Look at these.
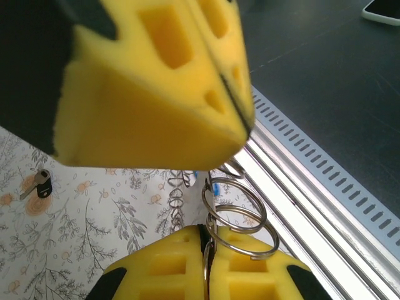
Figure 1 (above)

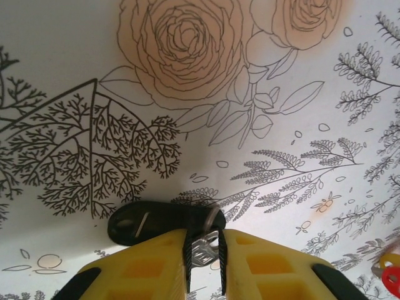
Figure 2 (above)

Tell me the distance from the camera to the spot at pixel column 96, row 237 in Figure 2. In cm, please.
8.9 cm
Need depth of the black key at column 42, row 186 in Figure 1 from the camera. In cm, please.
36.6 cm
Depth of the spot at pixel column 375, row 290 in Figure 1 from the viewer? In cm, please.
25.8 cm
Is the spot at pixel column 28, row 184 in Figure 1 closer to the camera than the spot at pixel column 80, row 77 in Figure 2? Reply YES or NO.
NO
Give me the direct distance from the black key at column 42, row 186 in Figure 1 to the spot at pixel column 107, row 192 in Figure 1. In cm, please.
10.6 cm
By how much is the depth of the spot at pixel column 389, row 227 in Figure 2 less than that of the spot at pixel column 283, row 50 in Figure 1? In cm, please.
28.7 cm
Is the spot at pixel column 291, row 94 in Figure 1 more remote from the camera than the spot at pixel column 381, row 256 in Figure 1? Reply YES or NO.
YES
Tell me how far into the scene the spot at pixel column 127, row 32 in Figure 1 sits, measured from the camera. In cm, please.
3.5 cm
